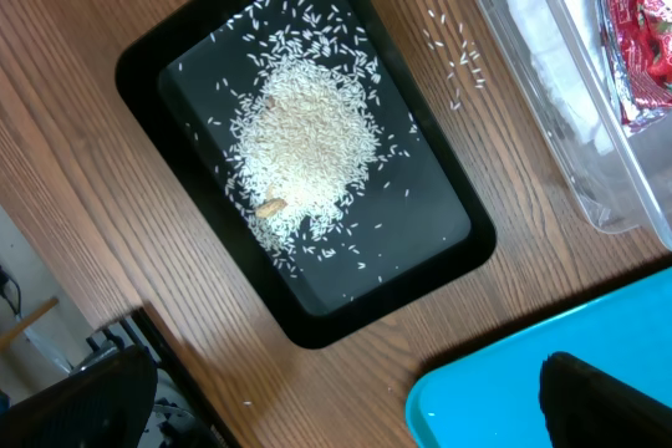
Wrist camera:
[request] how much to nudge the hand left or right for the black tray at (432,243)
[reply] 70 mm right.
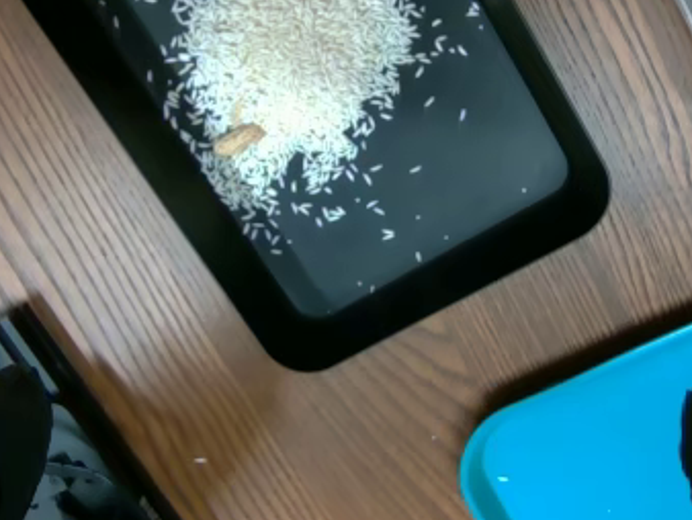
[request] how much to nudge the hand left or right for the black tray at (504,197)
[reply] 70 mm right.
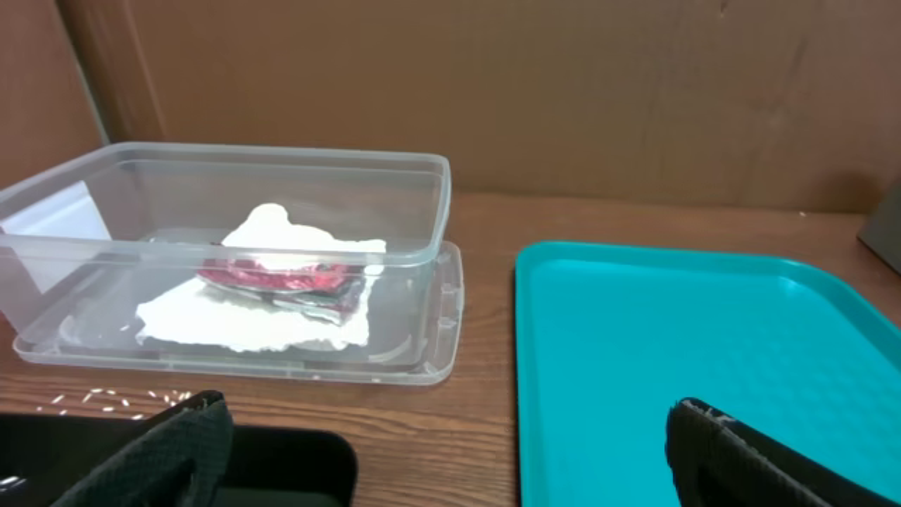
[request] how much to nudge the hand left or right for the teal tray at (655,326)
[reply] 169 mm right.
